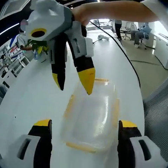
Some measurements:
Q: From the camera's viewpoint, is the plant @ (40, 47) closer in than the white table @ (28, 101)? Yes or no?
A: No
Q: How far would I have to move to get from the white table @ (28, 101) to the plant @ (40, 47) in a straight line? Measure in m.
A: Roughly 0.368 m
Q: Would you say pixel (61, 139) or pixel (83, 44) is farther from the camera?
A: Pixel (61, 139)
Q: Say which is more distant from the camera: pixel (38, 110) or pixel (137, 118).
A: Pixel (38, 110)
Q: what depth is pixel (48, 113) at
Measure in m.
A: Roughly 0.243 m
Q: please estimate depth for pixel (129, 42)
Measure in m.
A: Roughly 2.178 m
